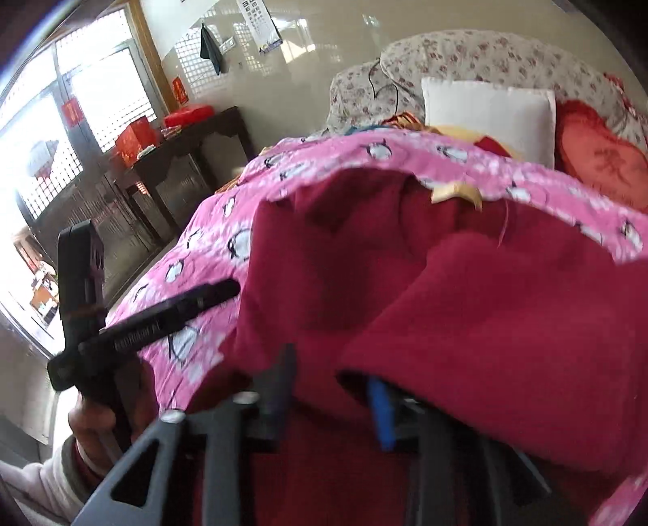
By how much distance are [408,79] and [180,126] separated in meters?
1.632

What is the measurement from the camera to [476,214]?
171 millimetres

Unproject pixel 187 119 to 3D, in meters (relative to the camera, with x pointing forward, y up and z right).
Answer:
(1.320, 1.248, -1.027)

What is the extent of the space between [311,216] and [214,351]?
16.5 cm

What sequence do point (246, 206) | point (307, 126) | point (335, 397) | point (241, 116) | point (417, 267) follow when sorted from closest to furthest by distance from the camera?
point (335, 397)
point (417, 267)
point (246, 206)
point (307, 126)
point (241, 116)

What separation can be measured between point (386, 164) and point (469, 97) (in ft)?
1.594

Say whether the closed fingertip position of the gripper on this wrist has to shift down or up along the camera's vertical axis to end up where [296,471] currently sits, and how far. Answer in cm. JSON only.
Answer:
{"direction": "down", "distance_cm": 8.4}

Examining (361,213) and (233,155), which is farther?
(233,155)

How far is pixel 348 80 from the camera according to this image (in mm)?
671

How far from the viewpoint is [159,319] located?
12.6cm

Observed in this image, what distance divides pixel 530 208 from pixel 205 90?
2191 mm

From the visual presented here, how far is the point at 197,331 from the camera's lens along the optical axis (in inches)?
9.74

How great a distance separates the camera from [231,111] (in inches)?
52.13

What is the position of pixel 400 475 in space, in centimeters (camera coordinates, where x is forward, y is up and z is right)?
(11.2, -11.0, 4.4)

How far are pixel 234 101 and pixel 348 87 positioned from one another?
113.7 cm

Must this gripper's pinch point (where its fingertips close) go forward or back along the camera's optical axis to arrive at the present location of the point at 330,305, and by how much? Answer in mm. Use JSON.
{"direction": "forward", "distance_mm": 62}

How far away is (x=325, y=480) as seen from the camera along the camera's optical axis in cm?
12.3

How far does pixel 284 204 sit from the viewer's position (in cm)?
24.1

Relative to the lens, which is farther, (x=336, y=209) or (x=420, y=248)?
(x=336, y=209)

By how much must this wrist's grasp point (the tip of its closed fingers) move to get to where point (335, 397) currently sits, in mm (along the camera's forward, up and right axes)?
(21, -34, 5)

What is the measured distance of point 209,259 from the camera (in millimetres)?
305

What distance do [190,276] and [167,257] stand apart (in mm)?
187

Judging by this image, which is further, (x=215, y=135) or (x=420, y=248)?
(x=215, y=135)

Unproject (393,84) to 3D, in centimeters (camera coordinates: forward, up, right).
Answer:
(59.9, 67.0, 22.1)

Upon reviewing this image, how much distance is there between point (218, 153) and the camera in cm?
179.0

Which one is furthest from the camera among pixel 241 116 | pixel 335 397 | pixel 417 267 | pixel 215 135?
pixel 215 135

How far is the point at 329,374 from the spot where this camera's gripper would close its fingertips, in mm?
36
